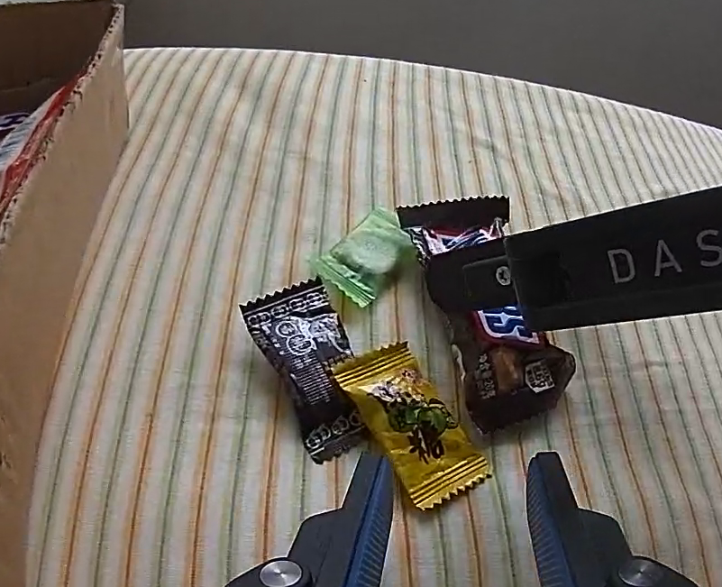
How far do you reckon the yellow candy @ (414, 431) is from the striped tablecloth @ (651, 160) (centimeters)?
21.6
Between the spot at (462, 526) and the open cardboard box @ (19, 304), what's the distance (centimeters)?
12.9
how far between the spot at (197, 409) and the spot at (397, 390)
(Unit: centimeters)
5.8
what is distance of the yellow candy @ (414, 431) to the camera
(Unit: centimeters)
14.6
